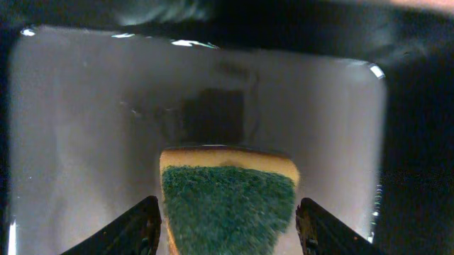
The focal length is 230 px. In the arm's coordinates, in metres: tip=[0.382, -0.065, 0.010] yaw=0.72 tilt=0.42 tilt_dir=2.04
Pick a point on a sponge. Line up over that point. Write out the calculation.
Sponge: pixel (227, 191)
Where the gripper would land: (226, 209)
Gap right in the picture ≈ -0.001 m
Gap up in the picture ≈ 0.011 m
Picture right, in the arm's axes = (cos(yaw), sin(yaw)) = (cos(0.72), sin(0.72)) = (0.752, 0.659)
Picture up, in the arm's axes = (-sin(yaw), cos(yaw)) = (-0.659, 0.752)
Move = gap right · picture right + gap up · picture up = -0.001 · (0.752, 0.659) + 0.011 · (-0.659, 0.752) = (-0.008, 0.008) m
Goal = tip + move = (0.382, -0.065) + (-0.008, 0.008) = (0.374, -0.057) m
Length of the move = √((-0.008)² + 0.008²) = 0.011 m
Already lined up (within 0.02 m)? 0.011 < 0.02, so yes
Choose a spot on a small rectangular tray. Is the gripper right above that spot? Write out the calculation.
Small rectangular tray: pixel (71, 127)
Where the gripper would land: (226, 209)
Gap right in the picture ≈ -0.069 m
Gap up in the picture ≈ 0.032 m
Picture right, in the arm's axes = (cos(yaw), sin(yaw)) = (cos(0.72), sin(0.72)) = (0.752, 0.659)
Picture up, in the arm's axes = (-sin(yaw), cos(yaw)) = (-0.659, 0.752)
Move = gap right · picture right + gap up · picture up = -0.069 · (0.752, 0.659) + 0.032 · (-0.659, 0.752) = (-0.073, -0.021) m
Goal = tip + move = (0.382, -0.065) + (-0.073, -0.021) = (0.309, -0.086) m
Length of the move = √((-0.073)² + (-0.021)²) = 0.076 m
Lined up (within 0.02 m)? 0.076 ≥ 0.02, so no
